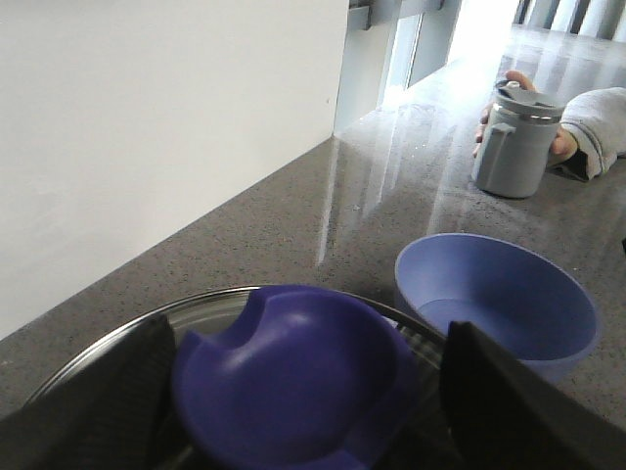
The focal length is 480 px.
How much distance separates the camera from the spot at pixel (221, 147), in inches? about 20.2 inches
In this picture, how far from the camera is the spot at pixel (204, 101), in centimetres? about 46.6 centimetres
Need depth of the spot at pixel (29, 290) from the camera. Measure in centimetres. about 36.1 centimetres
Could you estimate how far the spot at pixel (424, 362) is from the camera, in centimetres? about 21.4 centimetres
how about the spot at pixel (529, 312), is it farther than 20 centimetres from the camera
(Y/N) Y
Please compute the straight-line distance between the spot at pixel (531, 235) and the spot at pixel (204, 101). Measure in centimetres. about 39.8 centimetres
